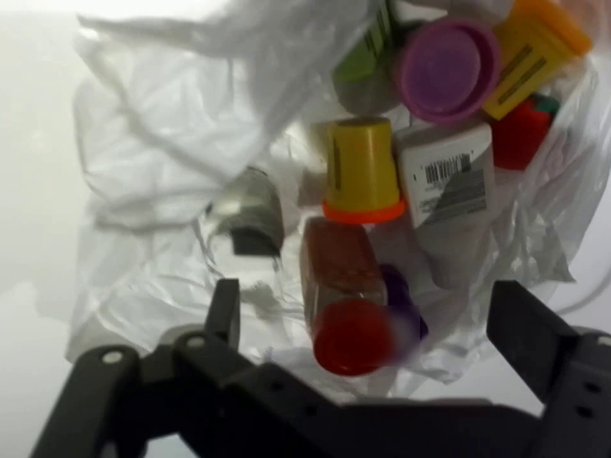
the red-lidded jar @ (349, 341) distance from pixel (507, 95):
0.159 meters
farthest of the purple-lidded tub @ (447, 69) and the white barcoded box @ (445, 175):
the white barcoded box
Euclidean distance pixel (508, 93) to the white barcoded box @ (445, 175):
0.055 meters
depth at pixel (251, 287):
0.342 meters
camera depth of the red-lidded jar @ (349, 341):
0.244 meters
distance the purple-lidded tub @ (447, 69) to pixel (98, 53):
0.192 meters
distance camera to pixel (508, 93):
0.262 meters
